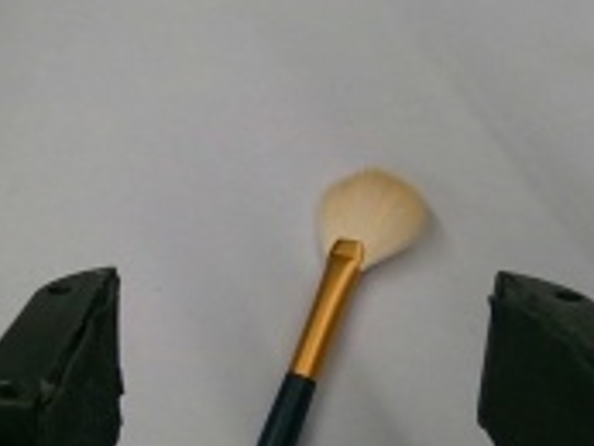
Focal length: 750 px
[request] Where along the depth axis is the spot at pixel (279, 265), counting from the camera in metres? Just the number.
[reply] 0.185
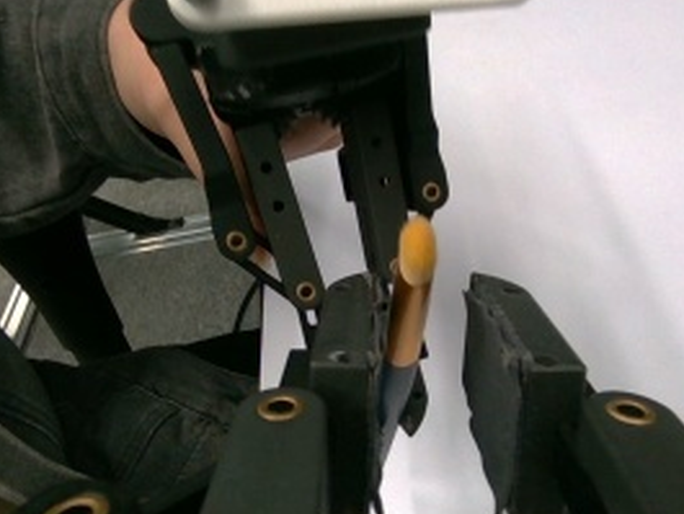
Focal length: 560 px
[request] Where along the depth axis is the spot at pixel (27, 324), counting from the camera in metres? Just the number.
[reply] 1.203
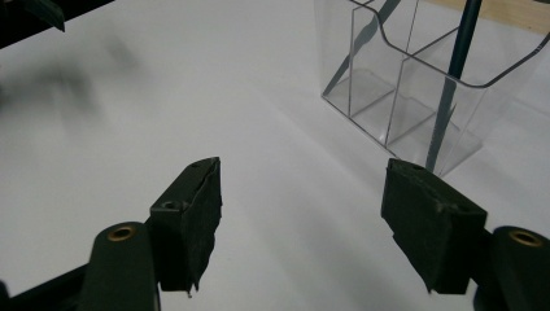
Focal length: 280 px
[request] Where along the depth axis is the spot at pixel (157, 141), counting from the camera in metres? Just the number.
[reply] 0.270
